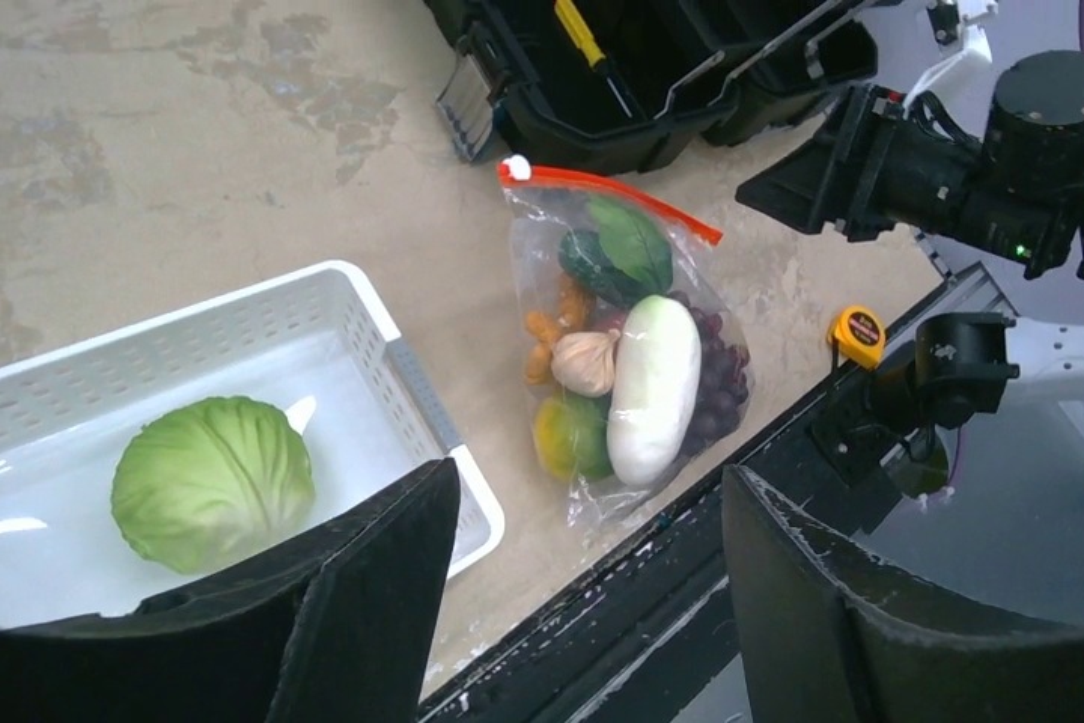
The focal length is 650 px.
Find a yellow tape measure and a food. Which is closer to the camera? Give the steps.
Yellow tape measure: at (858, 338), depth ≈ 66.8 cm
Food: at (211, 482), depth ≈ 33.9 cm
Depths: 33.9 < 66.8
Answer: food
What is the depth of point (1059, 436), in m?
0.757
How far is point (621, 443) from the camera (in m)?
0.438
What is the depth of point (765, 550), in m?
0.102
